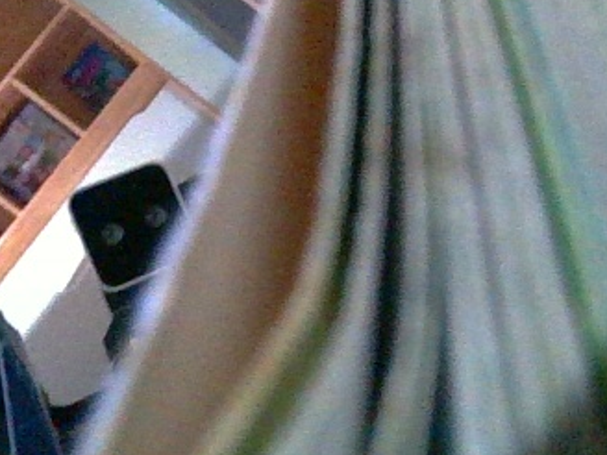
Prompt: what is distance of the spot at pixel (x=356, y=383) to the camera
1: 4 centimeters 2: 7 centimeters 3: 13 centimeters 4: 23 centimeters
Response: 2: 7 centimeters

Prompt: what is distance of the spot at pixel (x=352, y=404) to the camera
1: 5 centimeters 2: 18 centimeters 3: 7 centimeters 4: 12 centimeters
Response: 3: 7 centimeters

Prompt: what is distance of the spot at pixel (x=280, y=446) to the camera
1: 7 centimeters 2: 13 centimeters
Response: 1: 7 centimeters

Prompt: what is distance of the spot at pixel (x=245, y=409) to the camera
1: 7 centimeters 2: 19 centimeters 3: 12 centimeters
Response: 1: 7 centimeters

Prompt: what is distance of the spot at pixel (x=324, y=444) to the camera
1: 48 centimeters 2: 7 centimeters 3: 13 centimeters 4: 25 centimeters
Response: 2: 7 centimeters

